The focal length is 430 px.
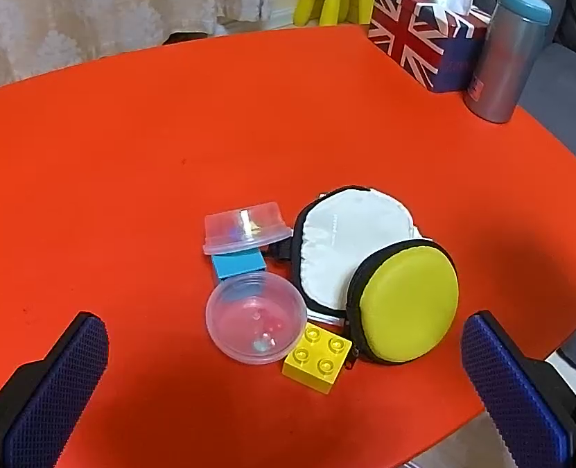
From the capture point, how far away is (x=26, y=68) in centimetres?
95.5

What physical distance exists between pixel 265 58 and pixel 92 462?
18.60 inches

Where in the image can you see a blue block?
[238,266]

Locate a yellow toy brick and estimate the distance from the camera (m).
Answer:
(317,358), 0.243 m

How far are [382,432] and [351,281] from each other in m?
0.095

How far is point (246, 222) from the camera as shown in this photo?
0.270m

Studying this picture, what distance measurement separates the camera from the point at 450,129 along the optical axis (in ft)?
1.453

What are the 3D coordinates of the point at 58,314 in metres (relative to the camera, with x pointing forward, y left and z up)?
(0.259, 0.156, -0.058)

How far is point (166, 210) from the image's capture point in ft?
1.083

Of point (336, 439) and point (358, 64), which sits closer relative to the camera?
point (336, 439)

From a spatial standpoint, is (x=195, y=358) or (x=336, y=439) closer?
(x=336, y=439)

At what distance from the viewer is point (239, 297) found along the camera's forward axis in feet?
0.870

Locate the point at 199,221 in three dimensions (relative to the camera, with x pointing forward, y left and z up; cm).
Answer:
(32.5, 6.9, 0.9)

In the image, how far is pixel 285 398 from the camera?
243mm

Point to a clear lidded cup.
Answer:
(245, 227)

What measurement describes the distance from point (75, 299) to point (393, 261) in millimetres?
211

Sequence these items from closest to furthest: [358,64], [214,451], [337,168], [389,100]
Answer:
[214,451] < [337,168] < [389,100] < [358,64]

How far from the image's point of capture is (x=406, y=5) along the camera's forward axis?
0.472 m

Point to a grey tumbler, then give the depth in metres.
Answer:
(508, 53), 0.397 metres

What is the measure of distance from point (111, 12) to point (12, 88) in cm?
76.9

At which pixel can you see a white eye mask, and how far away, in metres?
(348,244), 0.274 metres

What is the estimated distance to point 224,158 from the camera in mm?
377

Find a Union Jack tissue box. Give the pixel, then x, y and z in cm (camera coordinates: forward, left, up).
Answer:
(421, 36), at (46.8, -16.7, 24.2)
